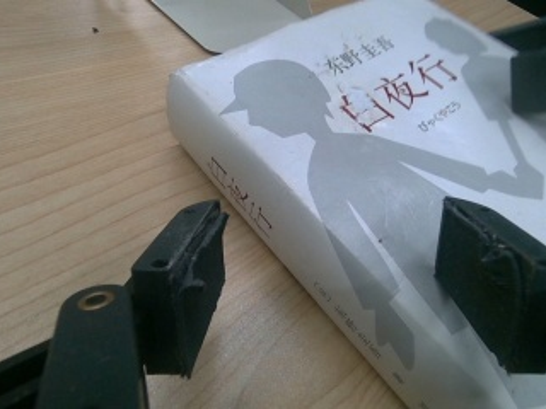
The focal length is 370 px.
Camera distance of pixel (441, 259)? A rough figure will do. ~9 cm
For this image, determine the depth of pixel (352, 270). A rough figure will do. ~11 cm
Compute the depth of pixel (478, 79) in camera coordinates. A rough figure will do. ~16 cm
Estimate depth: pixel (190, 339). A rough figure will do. ~7 cm
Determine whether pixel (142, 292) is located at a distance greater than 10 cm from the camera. no
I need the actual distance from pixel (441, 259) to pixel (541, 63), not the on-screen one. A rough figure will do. ~10 cm
